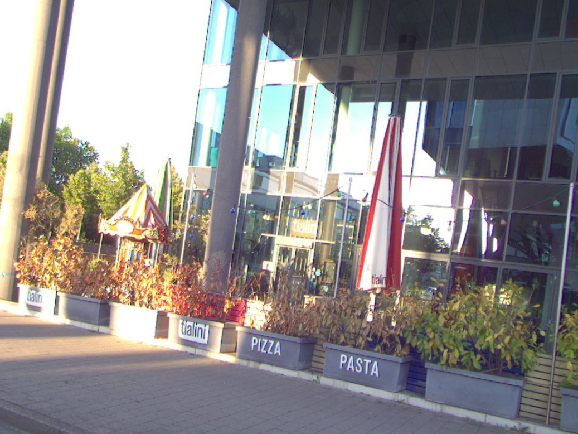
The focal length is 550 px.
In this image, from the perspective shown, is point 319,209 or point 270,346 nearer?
point 270,346

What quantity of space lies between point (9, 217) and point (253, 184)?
8341 millimetres

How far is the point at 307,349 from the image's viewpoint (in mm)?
7143

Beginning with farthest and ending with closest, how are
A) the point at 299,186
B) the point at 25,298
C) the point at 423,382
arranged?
the point at 299,186, the point at 25,298, the point at 423,382

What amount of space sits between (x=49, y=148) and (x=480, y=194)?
11.1m

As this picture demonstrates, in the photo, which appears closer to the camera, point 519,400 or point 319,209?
point 519,400

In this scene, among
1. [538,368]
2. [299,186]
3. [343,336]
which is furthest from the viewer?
[299,186]

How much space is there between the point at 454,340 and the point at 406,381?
80 cm

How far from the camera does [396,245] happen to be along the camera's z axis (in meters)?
10.6

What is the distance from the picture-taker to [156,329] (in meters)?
8.15

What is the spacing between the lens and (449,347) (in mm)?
6142

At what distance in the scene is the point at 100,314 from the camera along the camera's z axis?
28.8 ft

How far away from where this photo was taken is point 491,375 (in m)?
6.28

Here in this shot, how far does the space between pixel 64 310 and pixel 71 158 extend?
70969 mm

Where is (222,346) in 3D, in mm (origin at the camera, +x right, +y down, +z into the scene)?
(-946, 1757, 7593)

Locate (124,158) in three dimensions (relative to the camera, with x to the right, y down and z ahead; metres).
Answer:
(-9.22, -3.12, 30.86)

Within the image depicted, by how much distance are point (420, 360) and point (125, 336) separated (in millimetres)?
4540

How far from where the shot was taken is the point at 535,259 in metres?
13.9

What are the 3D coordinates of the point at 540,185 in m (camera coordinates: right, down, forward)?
(6.27, -0.73, 14.06)

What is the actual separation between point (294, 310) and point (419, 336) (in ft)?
5.66

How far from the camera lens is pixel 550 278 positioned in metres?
13.7

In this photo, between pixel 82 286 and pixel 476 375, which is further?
pixel 82 286

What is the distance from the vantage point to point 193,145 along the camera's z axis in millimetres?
19709
